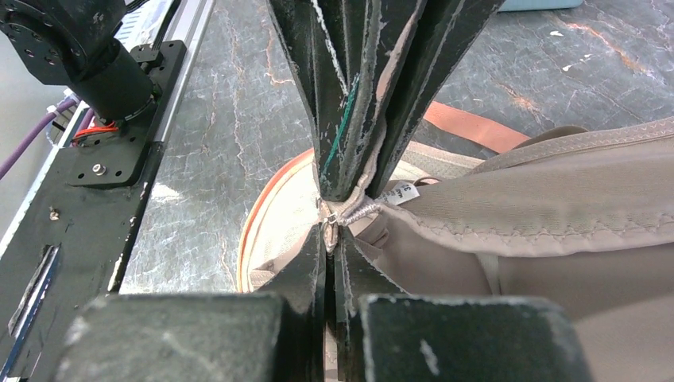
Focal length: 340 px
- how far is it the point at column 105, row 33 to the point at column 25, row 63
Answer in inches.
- 2.4 inches
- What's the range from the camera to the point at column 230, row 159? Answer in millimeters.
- 315 millimeters
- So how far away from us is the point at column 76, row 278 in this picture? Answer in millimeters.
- 277 millimeters
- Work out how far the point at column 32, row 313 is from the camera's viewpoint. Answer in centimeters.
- 26.6 centimeters
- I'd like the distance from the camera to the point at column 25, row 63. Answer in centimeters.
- 26.7 centimeters
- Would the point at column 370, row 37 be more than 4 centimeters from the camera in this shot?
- Yep
